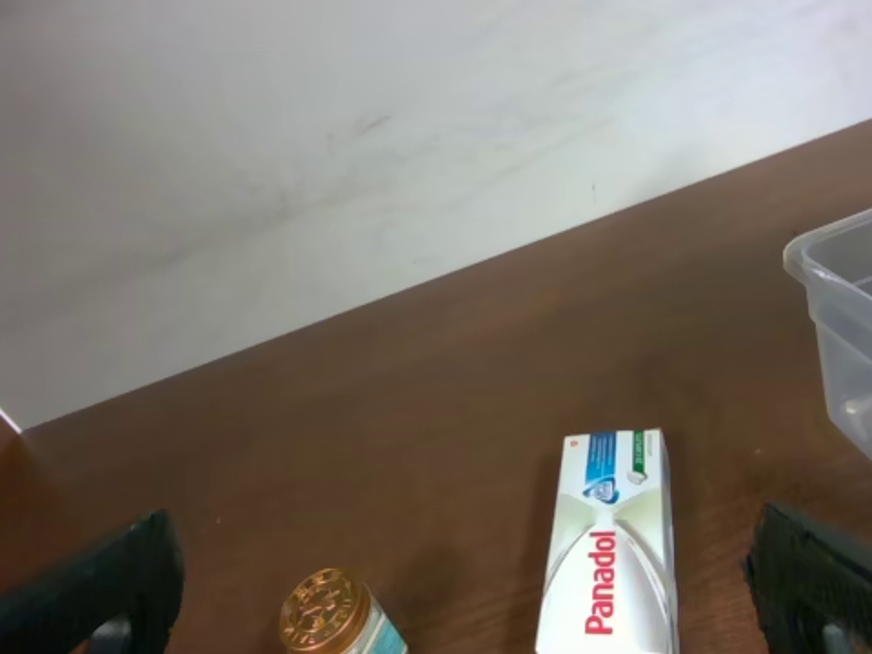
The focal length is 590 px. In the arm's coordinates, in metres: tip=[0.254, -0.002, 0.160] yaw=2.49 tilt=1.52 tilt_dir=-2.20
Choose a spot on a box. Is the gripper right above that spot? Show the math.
Box: at (607, 598)
Going straight down, the gripper lands: below the image
Error right in the image ≈ 0.009 m
Error up in the image ≈ 0.085 m
Image right, in the arm's axes = (cos(yaw), sin(yaw)) = (cos(2.49), sin(2.49)) = (-0.795, 0.606)
Image up, in the arm's axes = (-sin(yaw), cos(yaw)) = (-0.606, -0.795)
Move = error right × image right + error up × image up = 0.009 × (-0.795, 0.606) + 0.085 × (-0.606, -0.795) = (-0.059, -0.062) m
New position = tip + move = (0.254, -0.002) + (-0.059, -0.062) = (0.195, -0.064) m
Distance to move = √((-0.059)² + (-0.062)²) = 0.086 m
Lined up (within 0.02 m)? 0.086 ≥ 0.02, so no
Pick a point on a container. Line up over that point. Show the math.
Container: at (333, 620)
Going straight down, the gripper lands: below the image
Error right in the image ≈ -0.094 m
Error up in the image ≈ 0.077 m
Image right, in the arm's axes = (cos(yaw), sin(yaw)) = (cos(2.49), sin(2.49)) = (-0.795, 0.606)
Image up, in the arm's axes = (-sin(yaw), cos(yaw)) = (-0.606, -0.795)
Move = error right × image right + error up × image up = -0.094 × (-0.795, 0.606) + 0.077 × (-0.606, -0.795) = (0.028, -0.118) m
New position = tip + move = (0.254, -0.002) + (0.028, -0.118) = (0.282, -0.120) m
Distance to move = √(0.028² + (-0.118)²) = 0.121 m
Lined up before the move (within 0.02 m)? 0.121 ≥ 0.02, so no
